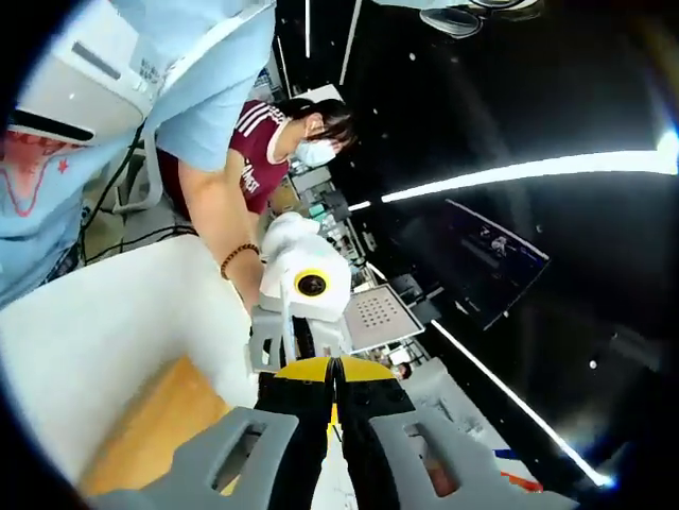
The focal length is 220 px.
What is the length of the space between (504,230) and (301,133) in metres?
0.784

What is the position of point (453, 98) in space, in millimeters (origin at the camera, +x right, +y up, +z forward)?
(1356, 1821, 1853)

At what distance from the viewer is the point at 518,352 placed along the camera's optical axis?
2.339m

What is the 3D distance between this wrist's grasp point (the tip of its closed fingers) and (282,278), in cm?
7.5

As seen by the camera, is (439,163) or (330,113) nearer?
(330,113)

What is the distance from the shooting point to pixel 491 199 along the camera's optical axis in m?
2.141

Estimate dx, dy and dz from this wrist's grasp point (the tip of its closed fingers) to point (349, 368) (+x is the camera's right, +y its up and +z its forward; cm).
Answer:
(-0.5, 0.6, -3.7)

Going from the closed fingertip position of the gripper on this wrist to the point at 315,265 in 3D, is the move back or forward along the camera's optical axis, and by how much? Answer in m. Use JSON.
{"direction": "forward", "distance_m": 0.037}

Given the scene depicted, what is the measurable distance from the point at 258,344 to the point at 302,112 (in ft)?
2.239

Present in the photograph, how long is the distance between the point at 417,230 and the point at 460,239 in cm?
20.4

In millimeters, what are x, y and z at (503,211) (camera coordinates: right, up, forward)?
(1935, 511, 2037)

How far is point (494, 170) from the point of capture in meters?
1.555

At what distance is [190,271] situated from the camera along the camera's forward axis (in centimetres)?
29.0

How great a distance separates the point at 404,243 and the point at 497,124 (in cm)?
196.8

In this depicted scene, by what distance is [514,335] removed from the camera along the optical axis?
7.858 feet

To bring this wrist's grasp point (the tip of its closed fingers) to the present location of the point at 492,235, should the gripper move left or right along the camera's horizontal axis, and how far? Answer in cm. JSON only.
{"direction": "right", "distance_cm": 56.6}

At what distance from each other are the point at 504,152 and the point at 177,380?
267.3 centimetres

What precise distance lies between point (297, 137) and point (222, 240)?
46.6cm

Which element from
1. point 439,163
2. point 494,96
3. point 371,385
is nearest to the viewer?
point 371,385

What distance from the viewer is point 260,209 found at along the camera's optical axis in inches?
32.40

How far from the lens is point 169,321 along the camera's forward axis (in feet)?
0.659

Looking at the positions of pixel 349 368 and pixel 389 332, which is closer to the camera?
pixel 349 368

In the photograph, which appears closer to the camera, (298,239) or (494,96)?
(298,239)

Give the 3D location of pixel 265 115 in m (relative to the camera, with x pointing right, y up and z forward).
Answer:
(-0.191, 0.383, 0.504)

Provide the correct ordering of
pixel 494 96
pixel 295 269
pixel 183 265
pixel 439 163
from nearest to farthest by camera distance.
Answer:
pixel 295 269 → pixel 183 265 → pixel 494 96 → pixel 439 163

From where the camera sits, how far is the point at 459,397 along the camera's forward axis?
402.9 cm

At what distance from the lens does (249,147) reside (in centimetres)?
50.7
